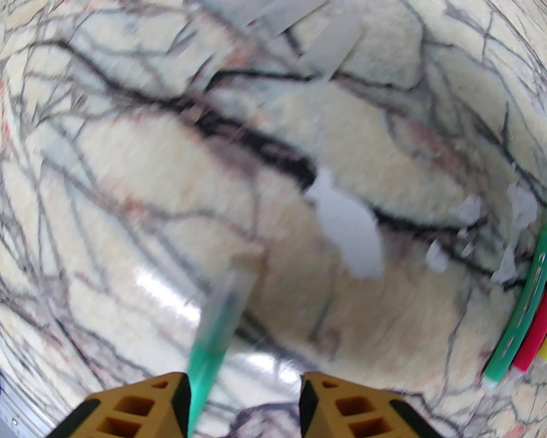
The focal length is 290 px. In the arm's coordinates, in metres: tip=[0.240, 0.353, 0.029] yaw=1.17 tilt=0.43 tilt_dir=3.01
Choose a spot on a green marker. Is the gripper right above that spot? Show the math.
Green marker: at (221, 315)
Spot straight below the gripper: (259, 328)
Error right in the image ~ -0.015 m
Error up in the image ~ 0.010 m
Image right, in the arm's axes = (cos(yaw), sin(yaw)) = (cos(1.17), sin(1.17)) = (0.390, 0.921)
Image up, in the arm's axes = (-sin(yaw), cos(yaw)) = (-0.921, 0.390)
Move = error right * image right + error up * image up = -0.015 * (0.390, 0.921) + 0.010 * (-0.921, 0.390) = (-0.015, -0.010) m
Target = tip + move = (0.240, 0.353) + (-0.015, -0.010) = (0.225, 0.343) m
Length of the move = sqrt((-0.015)**2 + (-0.010)**2) = 0.018 m
Lined up (within 0.02 m)? 0.018 < 0.02, so yes
